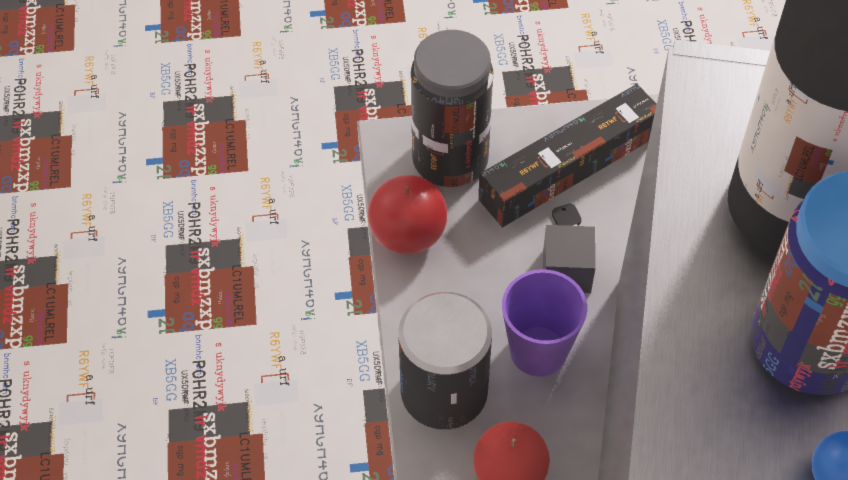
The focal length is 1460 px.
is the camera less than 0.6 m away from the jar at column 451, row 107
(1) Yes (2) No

(2) No

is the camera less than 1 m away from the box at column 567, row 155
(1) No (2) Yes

(1) No

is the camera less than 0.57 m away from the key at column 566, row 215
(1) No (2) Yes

(1) No

